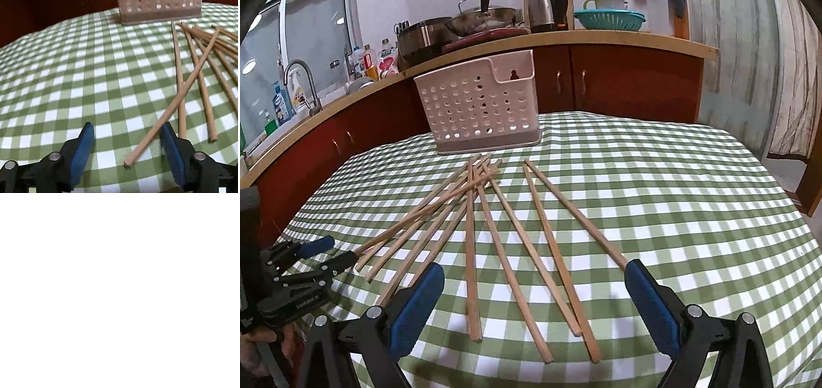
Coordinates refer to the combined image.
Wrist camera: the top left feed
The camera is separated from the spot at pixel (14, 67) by 25 cm.
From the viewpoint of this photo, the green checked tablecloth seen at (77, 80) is 19 cm away.
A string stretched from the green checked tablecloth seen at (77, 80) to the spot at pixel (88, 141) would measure 10 cm.
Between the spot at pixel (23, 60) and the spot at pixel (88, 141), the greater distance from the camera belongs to the spot at pixel (23, 60).
